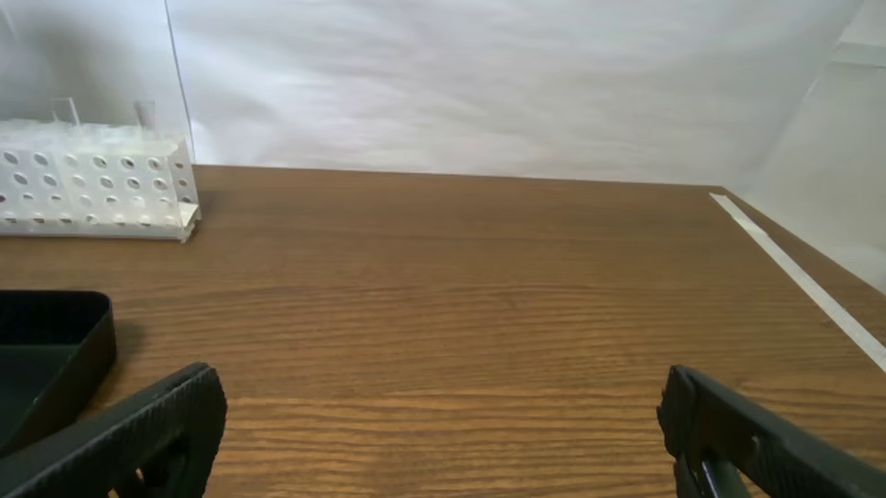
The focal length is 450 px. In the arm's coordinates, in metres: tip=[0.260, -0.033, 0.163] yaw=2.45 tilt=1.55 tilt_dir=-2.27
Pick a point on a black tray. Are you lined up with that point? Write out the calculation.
Black tray: at (57, 323)
Going straight down, the gripper lands: below the picture
Error right in the picture ~ -0.247 m
Error up in the picture ~ 0.162 m
Picture right, in the arm's axes = (cos(yaw), sin(yaw)) = (cos(2.45), sin(2.45)) = (-0.770, 0.638)
Picture up, in the arm's axes = (-sin(yaw), cos(yaw)) = (-0.638, -0.770)
Move = error right * picture right + error up * picture up = -0.247 * (-0.770, 0.638) + 0.162 * (-0.638, -0.770) = (0.087, -0.282) m
Target = tip + move = (0.260, -0.033) + (0.087, -0.282) = (0.347, -0.315) m
Distance to move = sqrt(0.087**2 + (-0.282)**2) = 0.295 m
Lined up (within 0.02 m)? 0.295 >= 0.02, so no
